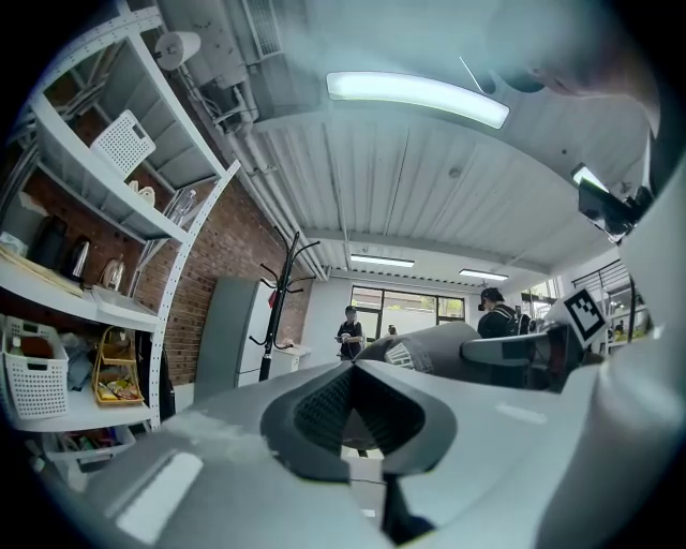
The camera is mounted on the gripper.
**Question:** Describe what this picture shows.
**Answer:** A fisheye view past a gripper shows a room with a brick wall, white metal shelves holding baskets and bottles, a black coat stand, a grey cabinet and people in dark clothes near the windows.

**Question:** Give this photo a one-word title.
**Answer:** Workshop

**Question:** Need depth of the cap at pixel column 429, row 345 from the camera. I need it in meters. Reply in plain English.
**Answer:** Its depth is about 0.19 meters.

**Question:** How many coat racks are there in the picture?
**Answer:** There is one coat rack.

